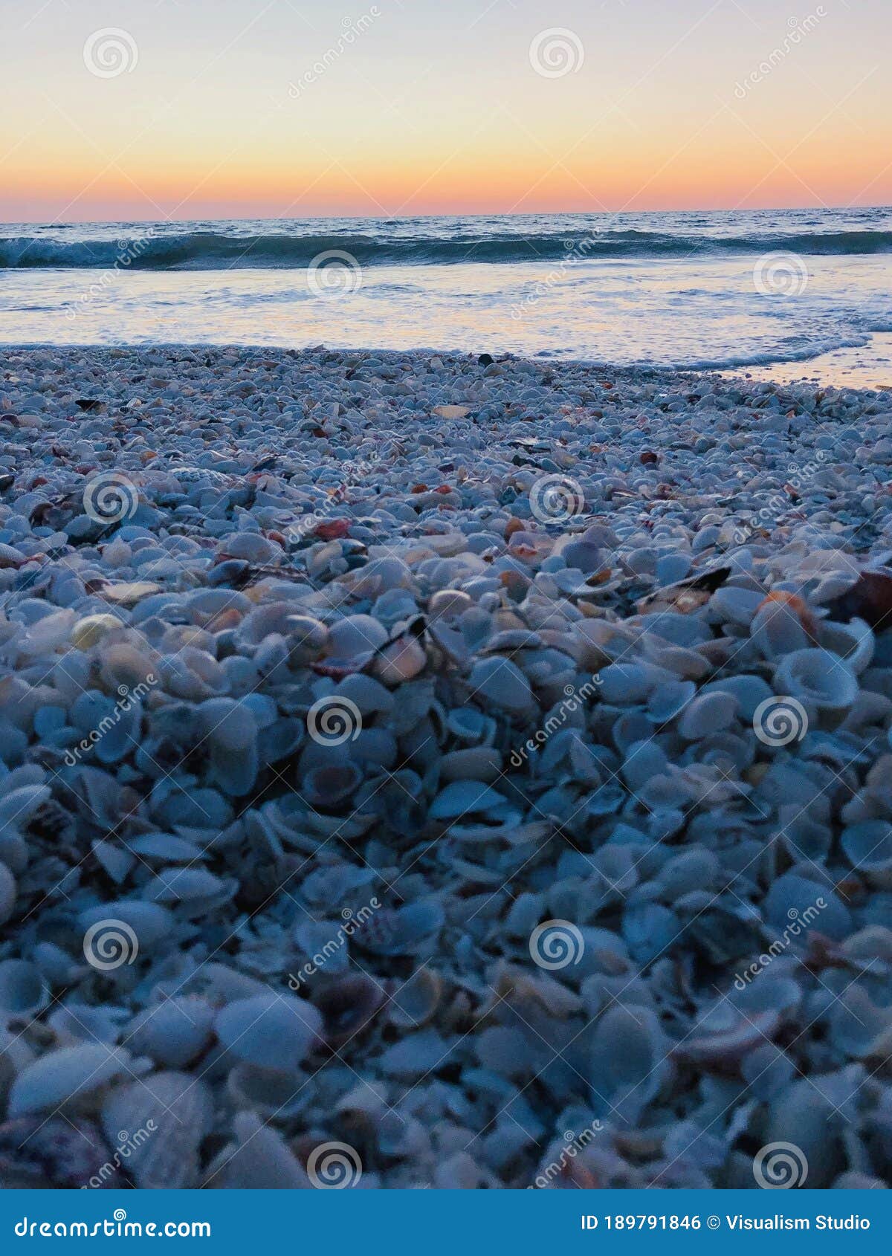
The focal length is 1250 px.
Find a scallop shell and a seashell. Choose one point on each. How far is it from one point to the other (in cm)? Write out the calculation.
Scallop shell: at (161, 1127), depth ≈ 28.8 cm
Seashell: at (67, 1078), depth ≈ 29.5 cm
Difference across the image ≈ 2.5 cm
Depth difference = 29.5 - 28.8 = 0.7 cm
Straight-line distance = √(difference across the image² + depth difference²) = √(2.5² + 0.7²) = 2.6 cm
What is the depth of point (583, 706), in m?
0.40
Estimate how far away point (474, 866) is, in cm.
35.3
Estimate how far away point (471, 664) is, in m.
0.40
